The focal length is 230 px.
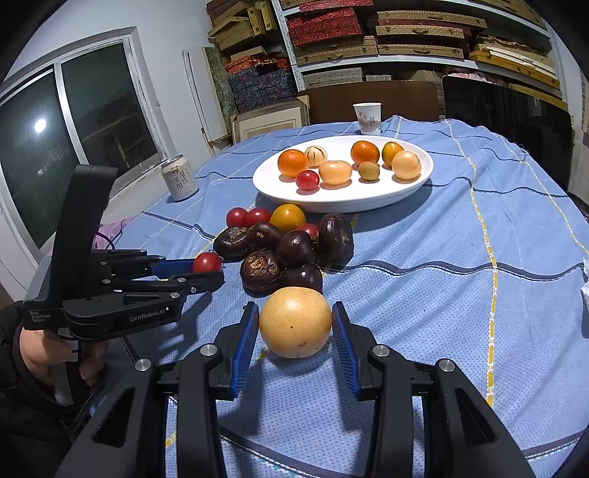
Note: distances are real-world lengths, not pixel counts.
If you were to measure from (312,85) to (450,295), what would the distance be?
1582 mm

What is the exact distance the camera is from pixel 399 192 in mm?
202

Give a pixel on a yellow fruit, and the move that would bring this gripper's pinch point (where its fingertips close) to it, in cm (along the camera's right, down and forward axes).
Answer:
[295,322], offset (-0.1, -0.1, -2.0)

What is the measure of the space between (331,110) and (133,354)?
5.004ft

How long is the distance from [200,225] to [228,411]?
0.259m

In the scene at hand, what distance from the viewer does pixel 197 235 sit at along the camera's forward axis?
11.40 inches

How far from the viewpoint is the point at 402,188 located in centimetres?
20.1

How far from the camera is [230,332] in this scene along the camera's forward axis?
0.093 metres

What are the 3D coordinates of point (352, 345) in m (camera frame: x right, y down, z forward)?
(0.022, 0.037, 0.082)

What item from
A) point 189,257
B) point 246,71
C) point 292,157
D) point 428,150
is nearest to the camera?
point 189,257

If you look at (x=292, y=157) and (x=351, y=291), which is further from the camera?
(x=292, y=157)

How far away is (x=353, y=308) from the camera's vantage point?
0.154 metres

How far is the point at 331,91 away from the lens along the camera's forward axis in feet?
3.842

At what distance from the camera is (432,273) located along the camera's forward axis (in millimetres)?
157

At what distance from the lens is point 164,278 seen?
0.192m

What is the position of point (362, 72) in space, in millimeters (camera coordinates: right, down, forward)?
(419, -1121, 1048)

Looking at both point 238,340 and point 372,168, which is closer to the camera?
point 238,340

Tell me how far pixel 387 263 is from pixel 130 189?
4.793 ft
